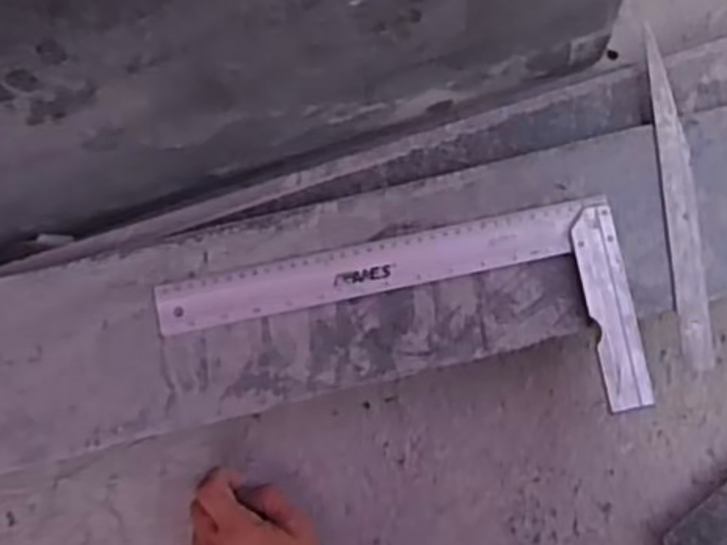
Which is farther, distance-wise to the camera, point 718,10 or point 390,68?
point 718,10

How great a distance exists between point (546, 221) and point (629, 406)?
6.22 inches

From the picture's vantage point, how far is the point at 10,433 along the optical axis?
0.714 m

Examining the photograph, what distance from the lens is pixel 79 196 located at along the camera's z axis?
2.375 feet

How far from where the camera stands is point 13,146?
0.610 metres

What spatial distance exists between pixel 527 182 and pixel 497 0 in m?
0.151

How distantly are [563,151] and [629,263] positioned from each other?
0.105 meters

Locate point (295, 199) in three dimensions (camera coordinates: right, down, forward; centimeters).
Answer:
(-5.4, -5.9, 73.8)

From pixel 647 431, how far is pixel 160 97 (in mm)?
473

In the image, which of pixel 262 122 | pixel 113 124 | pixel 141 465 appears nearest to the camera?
pixel 113 124

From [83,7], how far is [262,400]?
32.6 centimetres

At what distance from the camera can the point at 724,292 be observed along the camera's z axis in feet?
2.264

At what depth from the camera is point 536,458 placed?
0.752 metres

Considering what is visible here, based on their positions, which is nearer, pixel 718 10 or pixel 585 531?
pixel 585 531

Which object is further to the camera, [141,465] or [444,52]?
[141,465]

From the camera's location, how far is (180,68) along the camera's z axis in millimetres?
576

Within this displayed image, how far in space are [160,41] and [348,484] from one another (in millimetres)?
400

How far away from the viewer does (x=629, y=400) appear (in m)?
0.673

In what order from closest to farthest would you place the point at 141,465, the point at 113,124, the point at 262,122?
the point at 113,124
the point at 262,122
the point at 141,465

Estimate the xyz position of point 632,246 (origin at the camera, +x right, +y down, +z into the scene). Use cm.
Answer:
(21.5, -2.1, 69.9)

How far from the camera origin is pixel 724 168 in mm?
701

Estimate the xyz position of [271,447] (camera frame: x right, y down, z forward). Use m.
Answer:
(-0.077, 0.149, 0.774)

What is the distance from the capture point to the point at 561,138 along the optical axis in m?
0.728
